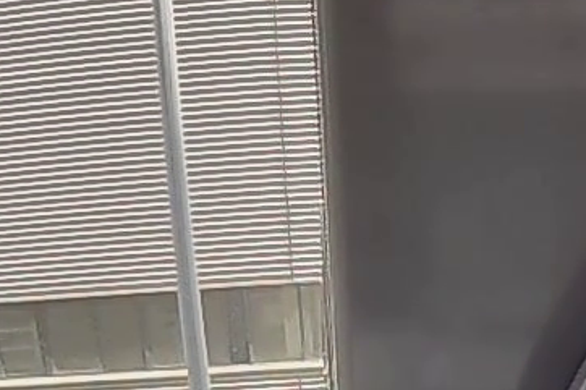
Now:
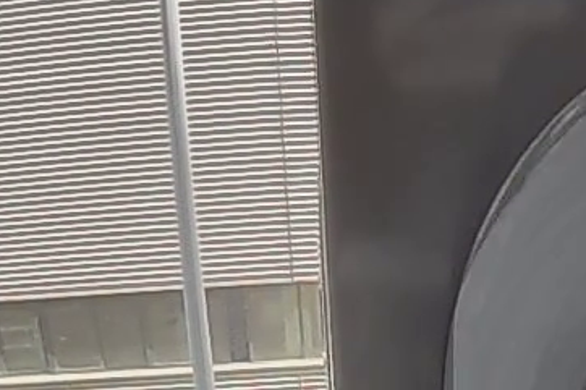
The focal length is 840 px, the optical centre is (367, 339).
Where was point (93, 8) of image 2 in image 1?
[81, 10]
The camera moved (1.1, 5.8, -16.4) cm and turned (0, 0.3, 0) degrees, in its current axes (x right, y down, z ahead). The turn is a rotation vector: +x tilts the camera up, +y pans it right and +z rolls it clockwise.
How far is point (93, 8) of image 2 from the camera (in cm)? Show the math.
Match in image 1: (81, 10)
Lens distortion: too large to triangulate
Depth by eye ~ 103.6 cm
